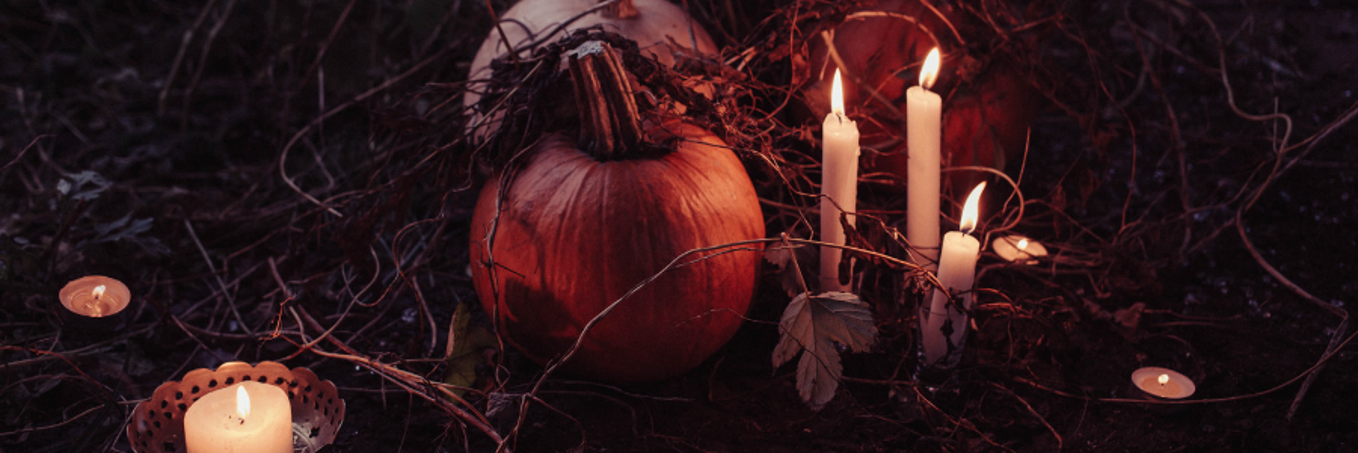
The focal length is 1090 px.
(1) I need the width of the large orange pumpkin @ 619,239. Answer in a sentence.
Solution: The physical width of the large orange pumpkin @ 619,239 comes out to 17.6 cm.
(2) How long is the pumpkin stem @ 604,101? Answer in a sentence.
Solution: At its longest, the pumpkin stem @ 604,101 measures roughly 7.3 cm.
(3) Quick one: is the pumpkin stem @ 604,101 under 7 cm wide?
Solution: Yes.
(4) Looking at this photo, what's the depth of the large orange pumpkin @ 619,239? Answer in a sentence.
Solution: From the look of it, the large orange pumpkin @ 619,239 is 64.9 cm from the camera.
